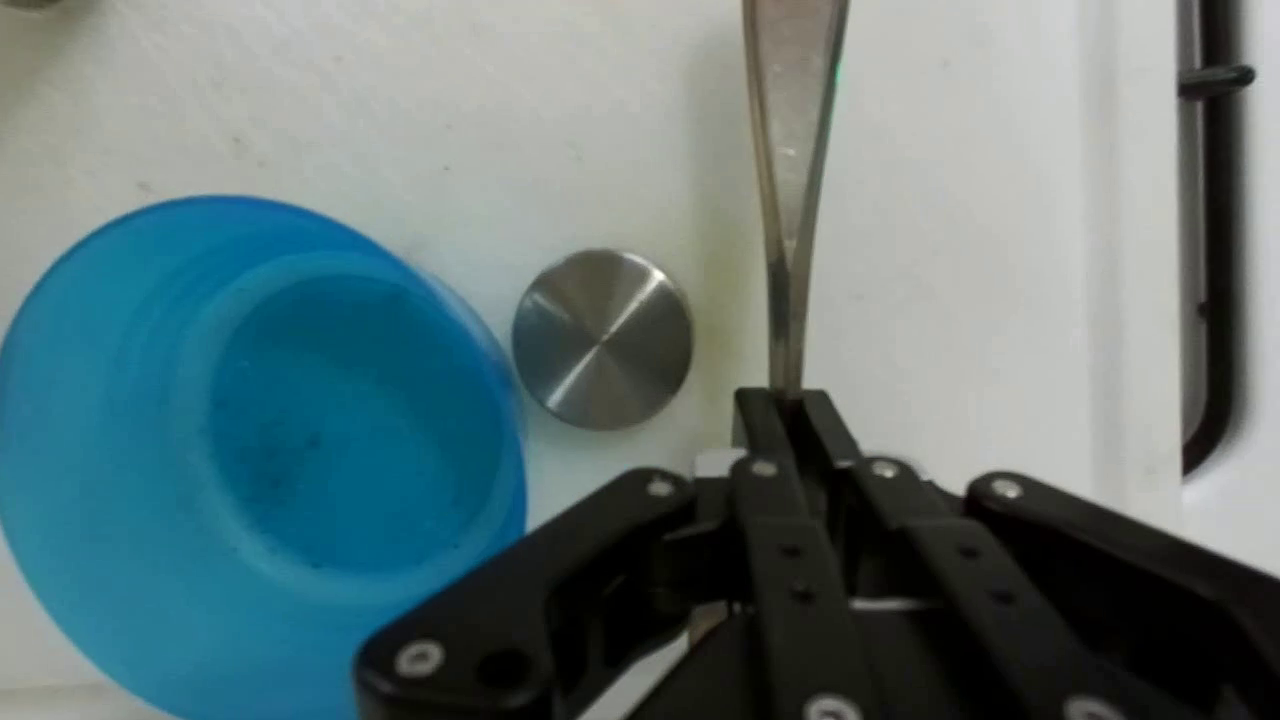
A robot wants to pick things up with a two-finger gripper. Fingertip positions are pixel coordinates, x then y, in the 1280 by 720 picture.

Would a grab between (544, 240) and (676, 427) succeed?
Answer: Yes

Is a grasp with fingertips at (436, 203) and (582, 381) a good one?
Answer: No

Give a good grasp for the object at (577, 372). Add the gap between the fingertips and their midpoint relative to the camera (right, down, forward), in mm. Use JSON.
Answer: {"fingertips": [[524, 236], [690, 435]], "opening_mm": 67, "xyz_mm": [-10, -7, 189]}

